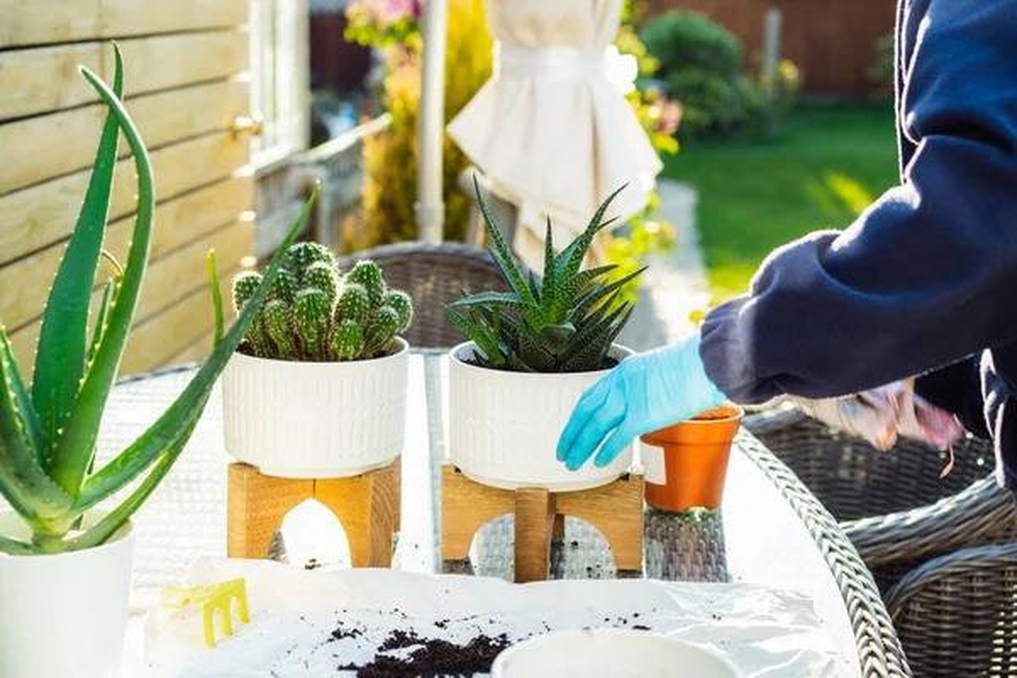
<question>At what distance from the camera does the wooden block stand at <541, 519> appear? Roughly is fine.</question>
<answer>1.7m</answer>
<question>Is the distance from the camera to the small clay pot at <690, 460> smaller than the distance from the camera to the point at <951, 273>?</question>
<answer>No</answer>
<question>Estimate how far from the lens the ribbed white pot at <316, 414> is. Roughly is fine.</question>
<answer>1.7m</answer>
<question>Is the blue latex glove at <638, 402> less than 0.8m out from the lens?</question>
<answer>No</answer>
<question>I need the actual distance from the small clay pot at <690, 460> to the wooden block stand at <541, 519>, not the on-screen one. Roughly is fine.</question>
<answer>0.2m</answer>
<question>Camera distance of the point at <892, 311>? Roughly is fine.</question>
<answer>1.5m</answer>
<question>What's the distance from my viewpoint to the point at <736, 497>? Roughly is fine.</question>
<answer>2.0m</answer>
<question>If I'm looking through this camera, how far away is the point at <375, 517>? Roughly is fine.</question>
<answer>1.7m</answer>
